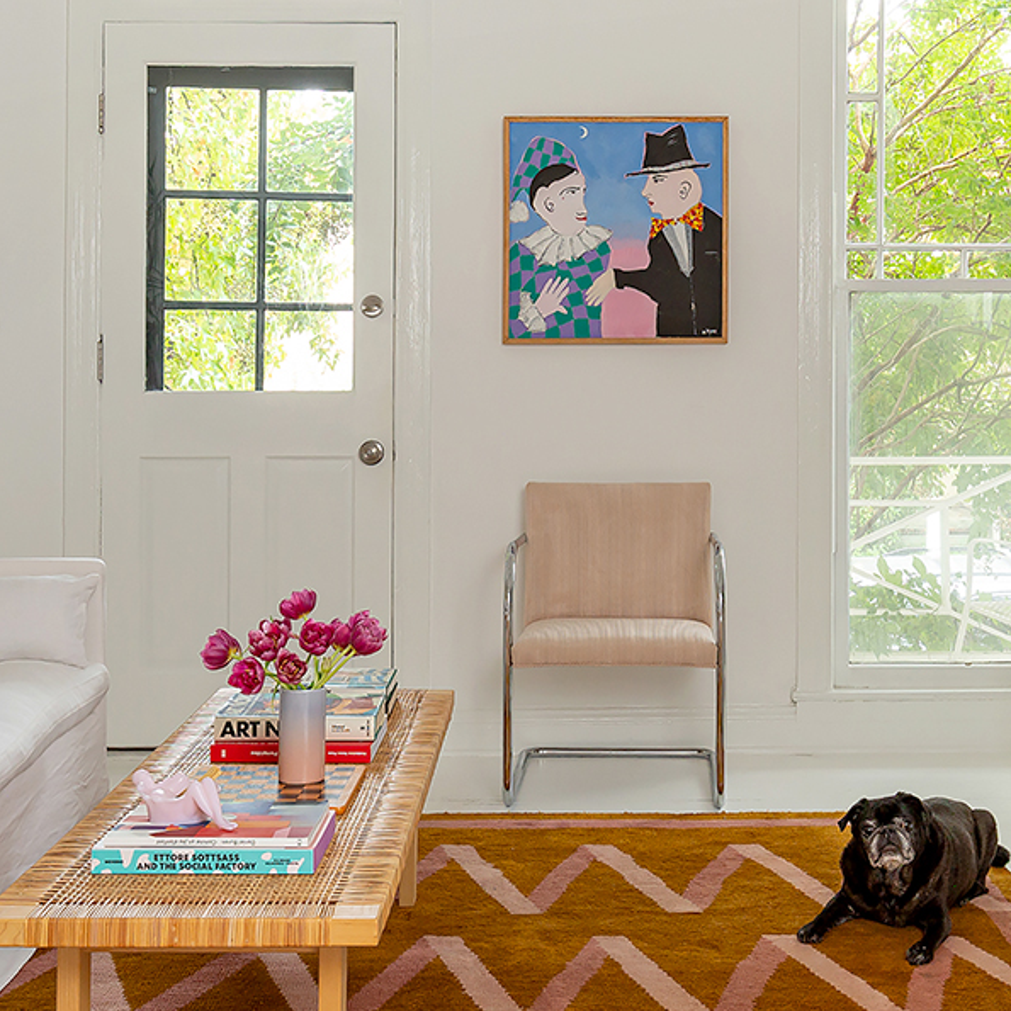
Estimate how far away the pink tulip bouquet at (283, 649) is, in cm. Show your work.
Edge pixels: (228, 682), (369, 612)
Real size ≈ 24.9 cm
Size in pixels = √((369 − 228)² + (682 − 612)²) = 157 px
Focal length ≈ 1550 px
Depth = focal length × real size / size in pixels = 1550 × 24.9 / 157 = 245.8 cm
